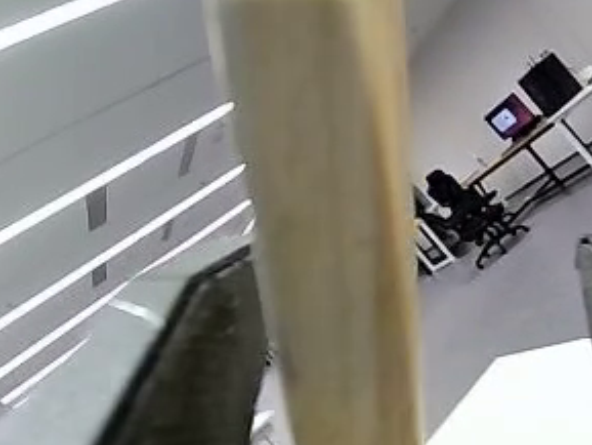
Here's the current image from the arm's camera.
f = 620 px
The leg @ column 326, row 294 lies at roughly 0.065 m from the camera.
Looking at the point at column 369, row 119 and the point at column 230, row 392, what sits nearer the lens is the point at column 369, row 119.
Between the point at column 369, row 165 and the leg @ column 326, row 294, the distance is 0.015 m.
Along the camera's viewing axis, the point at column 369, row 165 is 0.058 m out.
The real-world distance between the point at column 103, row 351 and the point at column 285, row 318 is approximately 0.019 m.
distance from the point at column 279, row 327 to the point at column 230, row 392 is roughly 0.020 m
